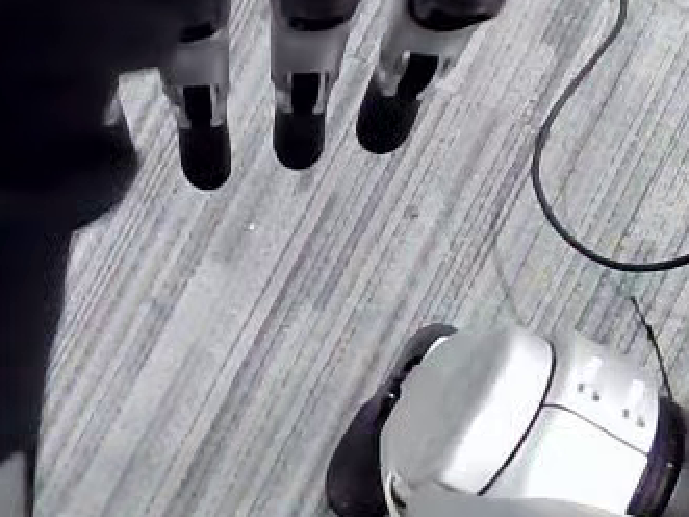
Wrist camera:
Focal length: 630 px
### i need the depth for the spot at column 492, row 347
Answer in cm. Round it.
26

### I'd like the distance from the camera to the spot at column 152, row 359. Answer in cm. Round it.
61

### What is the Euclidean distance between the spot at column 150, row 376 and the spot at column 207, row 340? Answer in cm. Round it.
7

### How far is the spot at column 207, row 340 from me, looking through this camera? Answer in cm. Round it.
61

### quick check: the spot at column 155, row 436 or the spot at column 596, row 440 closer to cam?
spot at column 596, row 440

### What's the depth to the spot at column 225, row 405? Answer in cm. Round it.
60

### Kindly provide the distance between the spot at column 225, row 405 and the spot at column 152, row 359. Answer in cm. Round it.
9

